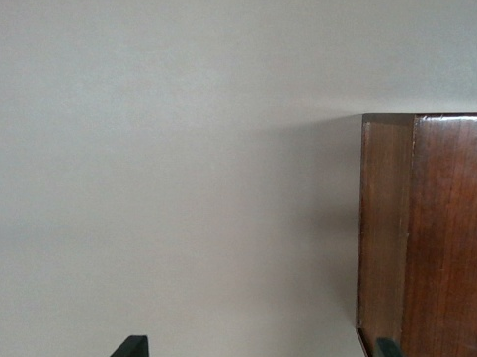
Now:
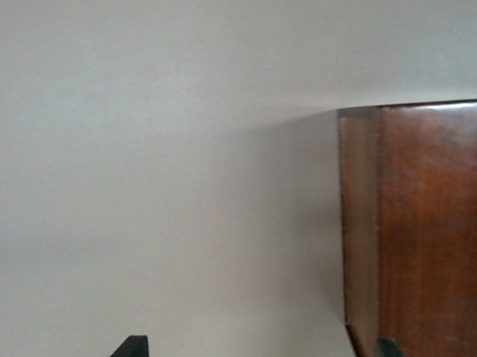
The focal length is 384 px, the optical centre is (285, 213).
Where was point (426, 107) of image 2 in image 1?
[464, 117]
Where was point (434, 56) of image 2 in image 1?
[461, 67]
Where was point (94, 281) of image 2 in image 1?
[109, 272]
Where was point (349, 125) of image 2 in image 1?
[374, 131]
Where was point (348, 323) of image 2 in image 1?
[359, 327]
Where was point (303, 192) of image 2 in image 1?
[323, 194]
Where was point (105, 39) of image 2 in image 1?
[136, 31]
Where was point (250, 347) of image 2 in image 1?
[260, 346]
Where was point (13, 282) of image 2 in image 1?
[27, 269]
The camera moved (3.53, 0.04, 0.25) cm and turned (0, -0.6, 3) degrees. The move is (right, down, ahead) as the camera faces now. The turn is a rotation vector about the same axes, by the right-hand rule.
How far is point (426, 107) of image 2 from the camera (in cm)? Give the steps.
Same point in image 1: (464, 117)
Lens distortion: small
With the camera's turn undone = (464, 117) rotated by (0, 0.6, -3) degrees = (464, 107)
Parallax in x = 464 - 426 = 38 px
Pixels from centre = 464 - 285 = 179 px
Depth = (focal length * move right - pixels from centre * move ahead) / parallax = (384 * 3.53 - 179 * 0.25) / 38 = (1355.52 - 44.75) / 38 = 1310.77 / 38 = 34.5 cm
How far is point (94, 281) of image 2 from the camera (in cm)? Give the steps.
Same point in image 1: (109, 272)
Lens distortion: small
With the camera's turn undone = (109, 272) rotated by (0, 0.6, -3) degrees = (117, 281)
Parallax in x = 117 - 94 = 23 px
Pixels from centre = 117 - 285 = -168 px
Depth = (focal length * move right - pixels from centre * move ahead) / parallax = (384 * 3.53 - (-168) * 0.25) / 23 = (1355.52 - (-42)) / 23 = 1397.52 / 23 = 60.8 cm
